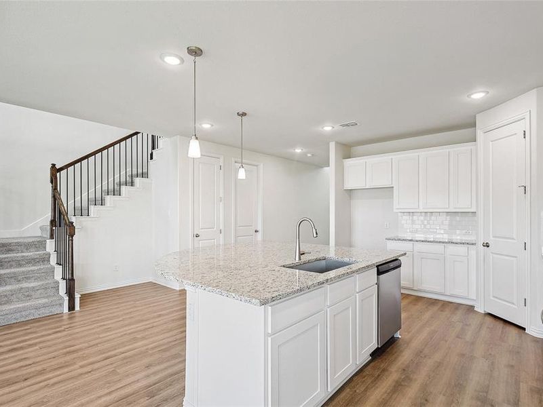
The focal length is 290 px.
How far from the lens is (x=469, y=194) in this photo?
13.5 feet

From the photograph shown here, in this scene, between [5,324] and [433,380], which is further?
[5,324]

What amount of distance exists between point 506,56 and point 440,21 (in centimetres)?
92

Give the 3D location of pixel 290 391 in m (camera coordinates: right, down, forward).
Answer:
(0.11, 1.06, 1.65)

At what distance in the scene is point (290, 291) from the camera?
1593 millimetres

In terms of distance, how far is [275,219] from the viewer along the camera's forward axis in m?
6.78

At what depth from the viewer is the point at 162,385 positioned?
225 centimetres

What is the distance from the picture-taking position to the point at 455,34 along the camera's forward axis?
2.06 meters

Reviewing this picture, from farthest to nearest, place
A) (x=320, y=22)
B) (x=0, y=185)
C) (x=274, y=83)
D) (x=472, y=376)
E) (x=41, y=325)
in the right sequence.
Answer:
(x=0, y=185), (x=41, y=325), (x=274, y=83), (x=472, y=376), (x=320, y=22)

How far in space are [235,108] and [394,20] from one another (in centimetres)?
214

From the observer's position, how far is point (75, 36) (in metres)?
2.13

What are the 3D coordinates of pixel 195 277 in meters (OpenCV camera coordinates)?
(-0.48, 0.46, 1.85)

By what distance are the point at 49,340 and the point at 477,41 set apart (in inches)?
186

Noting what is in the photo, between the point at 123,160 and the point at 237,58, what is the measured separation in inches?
185

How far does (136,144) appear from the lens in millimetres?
6214

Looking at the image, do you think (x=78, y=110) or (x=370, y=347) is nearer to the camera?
(x=370, y=347)

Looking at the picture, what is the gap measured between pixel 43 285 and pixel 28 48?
3.07 metres

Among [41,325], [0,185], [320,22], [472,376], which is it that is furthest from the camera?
[0,185]

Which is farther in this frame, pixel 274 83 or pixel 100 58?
pixel 274 83

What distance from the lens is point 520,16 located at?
6.08 ft

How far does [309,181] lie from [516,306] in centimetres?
522

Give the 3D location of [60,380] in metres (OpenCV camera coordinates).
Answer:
(-1.67, 1.40, 2.36)

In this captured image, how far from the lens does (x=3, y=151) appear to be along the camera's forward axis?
494cm
